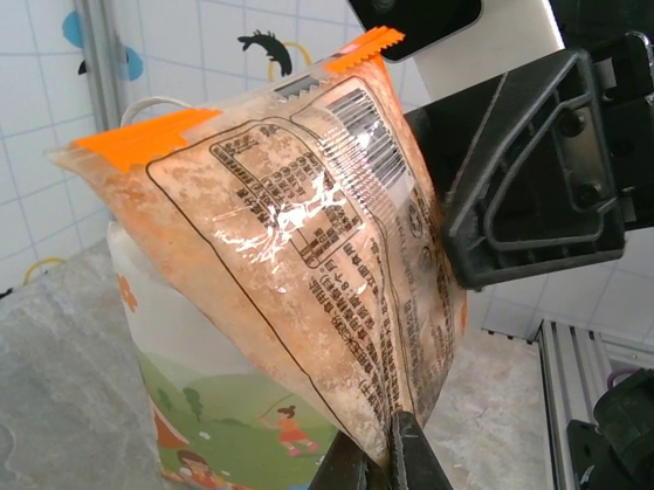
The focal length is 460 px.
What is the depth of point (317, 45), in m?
0.610
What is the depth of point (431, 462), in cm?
7.1
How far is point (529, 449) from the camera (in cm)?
50.6
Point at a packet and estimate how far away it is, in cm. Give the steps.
Position in the image: (282, 202)
Edges: (229, 102), (355, 440)
Span in pixels = √((355 − 229)² + (440 − 102)²) = 361 px
True span ≈ 5.4 cm
Depth = focal length × true span / span in pixels = 460 × 5.4 / 361 = 6.9 cm
